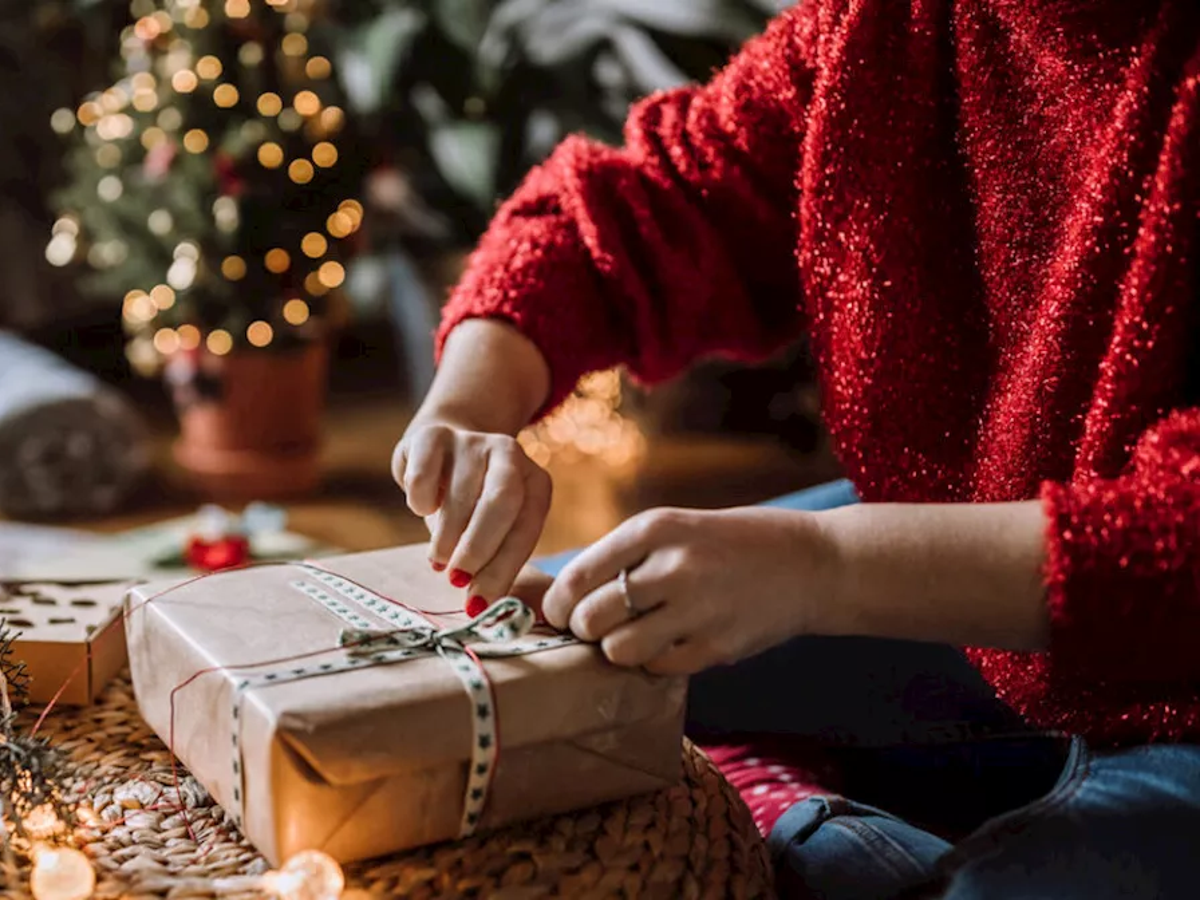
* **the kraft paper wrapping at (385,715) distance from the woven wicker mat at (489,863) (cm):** 11
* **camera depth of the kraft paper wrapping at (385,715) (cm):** 113
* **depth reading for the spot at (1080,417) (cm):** 122
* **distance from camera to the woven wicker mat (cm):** 118
